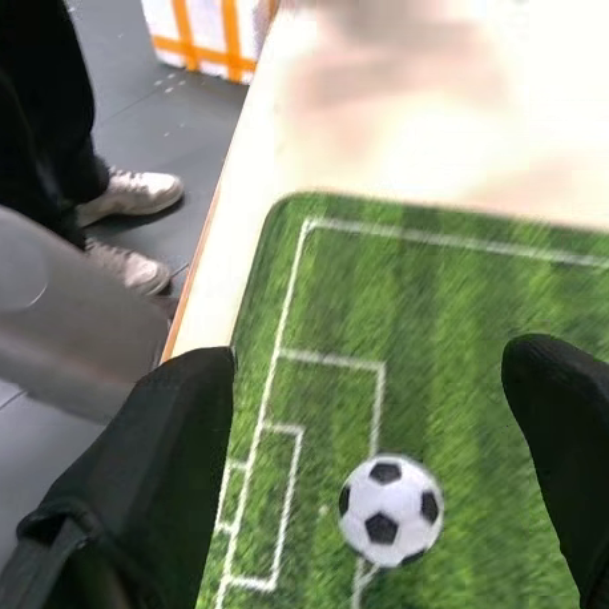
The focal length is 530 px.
I'm about to grab the soccer ball at (390, 499). How wide is it in m? Format: JSON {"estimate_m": 0.023}
